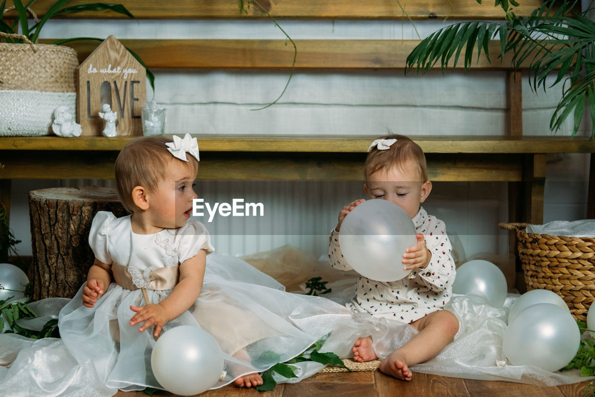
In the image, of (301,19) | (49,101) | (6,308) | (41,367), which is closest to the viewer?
(41,367)

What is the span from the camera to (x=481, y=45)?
205cm

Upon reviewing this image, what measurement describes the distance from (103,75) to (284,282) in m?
0.95

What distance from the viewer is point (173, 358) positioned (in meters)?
1.25

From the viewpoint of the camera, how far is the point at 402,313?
1.68 metres

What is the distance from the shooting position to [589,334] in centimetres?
173

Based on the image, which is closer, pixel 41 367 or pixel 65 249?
pixel 41 367

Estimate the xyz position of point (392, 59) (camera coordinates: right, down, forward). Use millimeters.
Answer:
(354, -516, 2437)

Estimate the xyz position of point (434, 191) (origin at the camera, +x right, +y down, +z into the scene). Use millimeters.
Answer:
(546, -27, 2620)

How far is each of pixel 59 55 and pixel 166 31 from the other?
0.48 meters

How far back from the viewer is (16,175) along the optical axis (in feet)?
7.18

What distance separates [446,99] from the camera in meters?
2.55

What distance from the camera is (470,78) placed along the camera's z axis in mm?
2539

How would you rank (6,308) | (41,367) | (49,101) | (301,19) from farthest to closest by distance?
(301,19) > (49,101) > (6,308) > (41,367)

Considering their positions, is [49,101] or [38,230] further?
[49,101]

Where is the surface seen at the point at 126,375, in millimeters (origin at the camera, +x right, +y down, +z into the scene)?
(-361, 372, 1363)

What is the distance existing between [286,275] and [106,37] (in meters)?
1.15

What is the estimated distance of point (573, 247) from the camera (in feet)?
5.98

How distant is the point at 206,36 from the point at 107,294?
129cm

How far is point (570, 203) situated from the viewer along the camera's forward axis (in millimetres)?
2587

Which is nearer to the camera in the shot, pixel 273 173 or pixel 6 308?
pixel 6 308

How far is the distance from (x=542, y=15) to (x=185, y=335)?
156cm

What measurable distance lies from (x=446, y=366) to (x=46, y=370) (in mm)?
877
